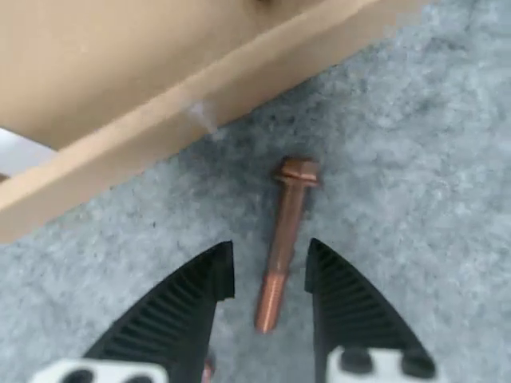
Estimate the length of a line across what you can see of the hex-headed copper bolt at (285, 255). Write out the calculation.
Real size ≈ 7.4 cm
Opposite edges: (276, 325), (299, 158)
Apparent size = √((299 - 276)² + (325 - 158)²) = 169 px
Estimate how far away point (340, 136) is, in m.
0.153
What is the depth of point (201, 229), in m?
0.158
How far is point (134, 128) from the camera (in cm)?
8.7
